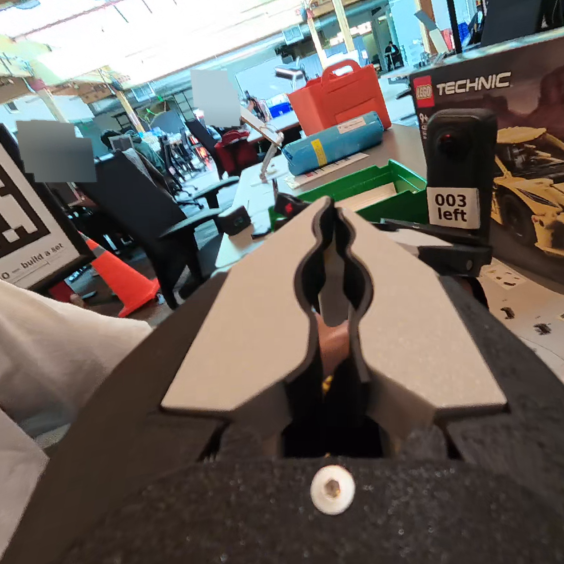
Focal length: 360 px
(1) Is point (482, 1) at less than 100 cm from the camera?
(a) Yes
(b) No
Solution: b
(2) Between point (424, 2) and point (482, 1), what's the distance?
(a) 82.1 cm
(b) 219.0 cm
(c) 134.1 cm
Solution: c
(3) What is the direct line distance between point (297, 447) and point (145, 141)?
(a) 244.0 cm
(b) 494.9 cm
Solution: b
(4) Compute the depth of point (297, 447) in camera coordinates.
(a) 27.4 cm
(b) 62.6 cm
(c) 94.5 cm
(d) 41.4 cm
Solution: a
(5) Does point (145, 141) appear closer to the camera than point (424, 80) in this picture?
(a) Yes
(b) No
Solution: b
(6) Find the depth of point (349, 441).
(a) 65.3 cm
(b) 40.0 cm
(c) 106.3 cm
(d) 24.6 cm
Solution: d
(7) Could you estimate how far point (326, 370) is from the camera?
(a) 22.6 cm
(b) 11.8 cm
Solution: a
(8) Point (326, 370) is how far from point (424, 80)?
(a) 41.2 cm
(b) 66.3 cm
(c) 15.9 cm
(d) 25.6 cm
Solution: a
